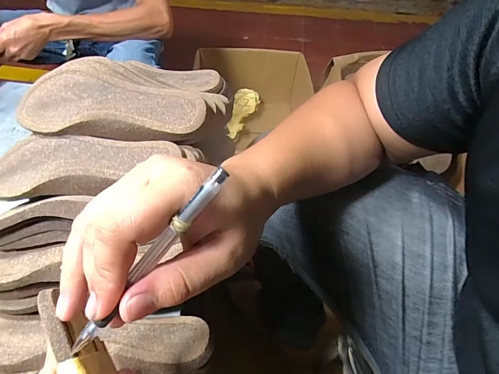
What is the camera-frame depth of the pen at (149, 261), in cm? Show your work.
Opposite edges: (225, 170), (70, 355)
Actual size across the view ~ 13.2 cm
Size in the image = sqrt((225 - 70)**2 + (355 - 170)**2) = 241 px
Focal length ~ 330 px
Depth = focal length * actual size / size in the image = 330 * 13.2 / 241 = 18.1 cm
